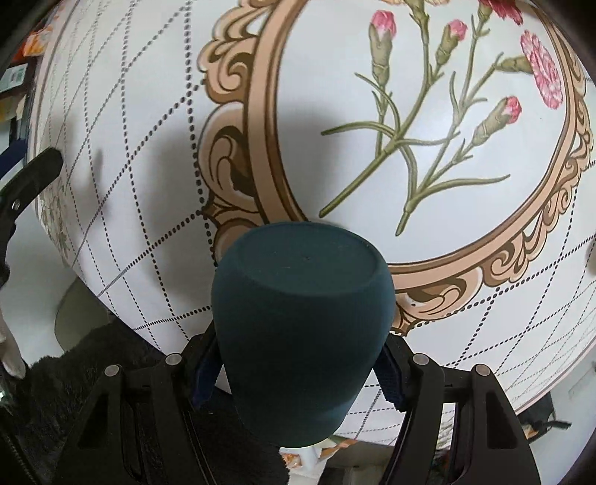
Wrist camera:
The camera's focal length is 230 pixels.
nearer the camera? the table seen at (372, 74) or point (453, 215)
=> The table seen at (372, 74).
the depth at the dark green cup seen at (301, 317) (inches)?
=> 2.4 inches.
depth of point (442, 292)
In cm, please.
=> 10.8 centimetres.
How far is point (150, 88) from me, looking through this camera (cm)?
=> 8.2 centimetres.
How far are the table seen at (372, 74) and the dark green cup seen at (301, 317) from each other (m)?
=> 0.093 metres.
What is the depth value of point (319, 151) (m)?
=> 0.088 metres.
